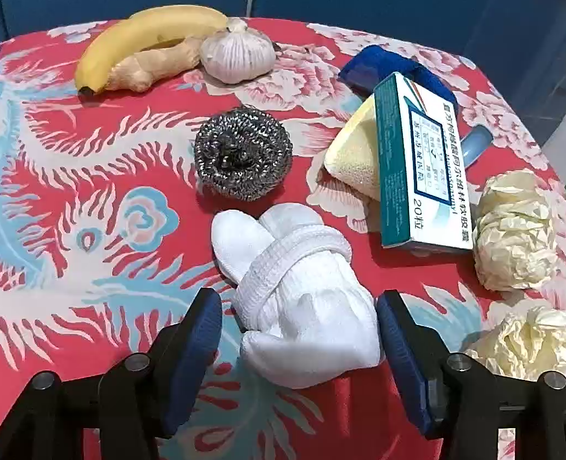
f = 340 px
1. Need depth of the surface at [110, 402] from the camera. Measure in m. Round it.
0.06 metres
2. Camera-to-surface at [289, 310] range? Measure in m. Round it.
0.10 metres
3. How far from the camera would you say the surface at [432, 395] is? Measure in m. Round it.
0.07 metres
